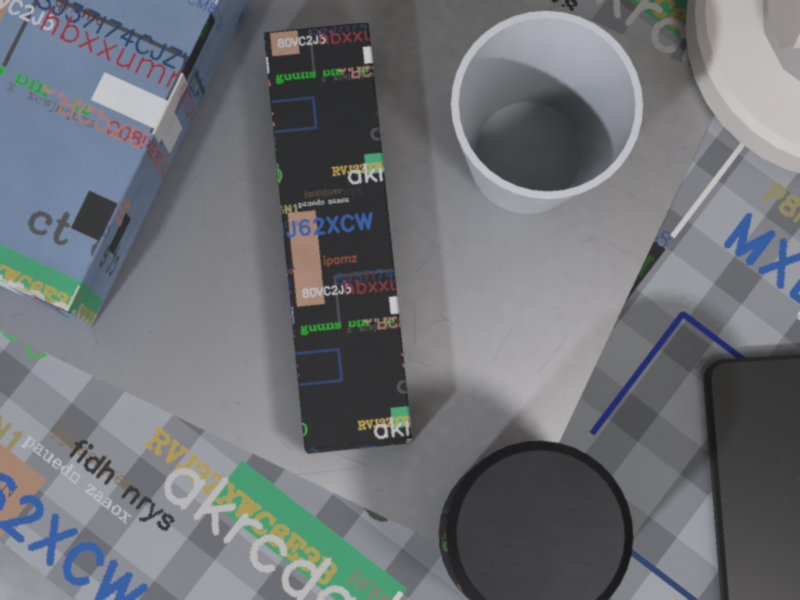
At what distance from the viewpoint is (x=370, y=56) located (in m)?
0.851

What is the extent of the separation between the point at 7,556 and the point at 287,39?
78.2 cm

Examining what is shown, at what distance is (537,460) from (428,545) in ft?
0.407

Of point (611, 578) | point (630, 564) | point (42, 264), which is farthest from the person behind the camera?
point (630, 564)

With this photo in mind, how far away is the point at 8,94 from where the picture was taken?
0.819m

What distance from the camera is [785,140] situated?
0.852 metres

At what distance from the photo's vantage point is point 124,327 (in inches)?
34.41

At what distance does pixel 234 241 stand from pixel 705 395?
22.5 cm

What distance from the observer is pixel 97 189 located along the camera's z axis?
814mm

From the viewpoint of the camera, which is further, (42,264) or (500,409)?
(500,409)

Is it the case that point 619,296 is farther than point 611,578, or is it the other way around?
point 619,296

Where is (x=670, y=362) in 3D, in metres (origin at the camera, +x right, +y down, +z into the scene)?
(0.123, 0.028, 0.876)

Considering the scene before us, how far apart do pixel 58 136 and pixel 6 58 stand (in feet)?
0.134

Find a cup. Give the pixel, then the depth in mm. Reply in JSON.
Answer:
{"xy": [545, 109], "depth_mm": 884}

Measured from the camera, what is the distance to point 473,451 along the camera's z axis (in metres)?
0.868

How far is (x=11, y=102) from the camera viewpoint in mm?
818

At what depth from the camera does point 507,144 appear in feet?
2.893

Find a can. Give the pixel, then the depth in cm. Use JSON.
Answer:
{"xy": [536, 526], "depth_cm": 75.5}

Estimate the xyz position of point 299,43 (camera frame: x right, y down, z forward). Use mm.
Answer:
(-44, -113, 852)
